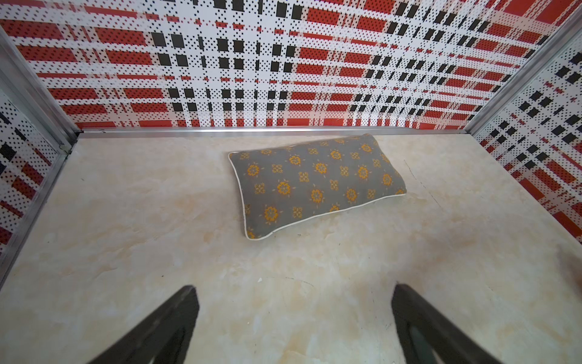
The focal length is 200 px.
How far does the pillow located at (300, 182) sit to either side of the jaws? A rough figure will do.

Right 1 cm.

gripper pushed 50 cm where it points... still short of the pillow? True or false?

False.

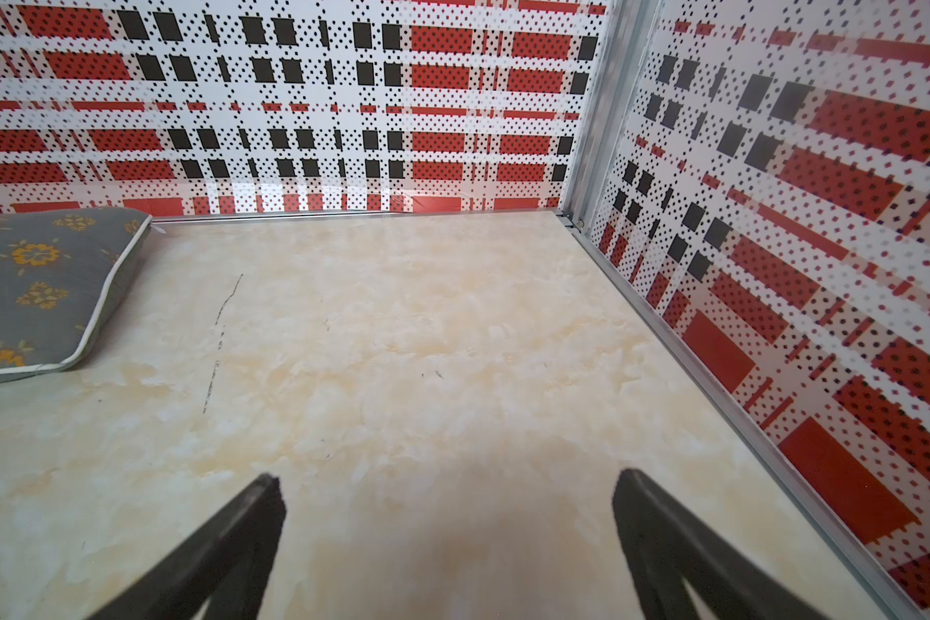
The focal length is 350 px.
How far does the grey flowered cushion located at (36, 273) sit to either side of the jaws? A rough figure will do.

Left 29 cm.

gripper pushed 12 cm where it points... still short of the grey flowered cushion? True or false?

True.

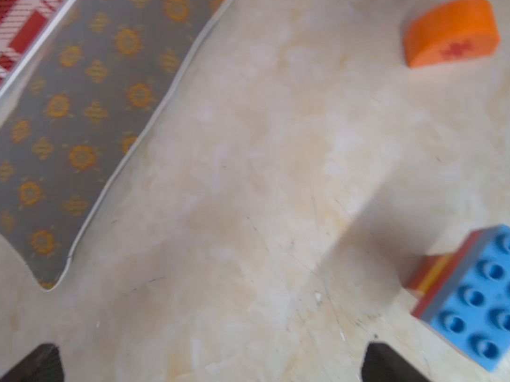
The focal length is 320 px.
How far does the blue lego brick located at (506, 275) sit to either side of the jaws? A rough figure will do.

Right 15 cm.

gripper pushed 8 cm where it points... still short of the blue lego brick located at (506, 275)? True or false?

False.

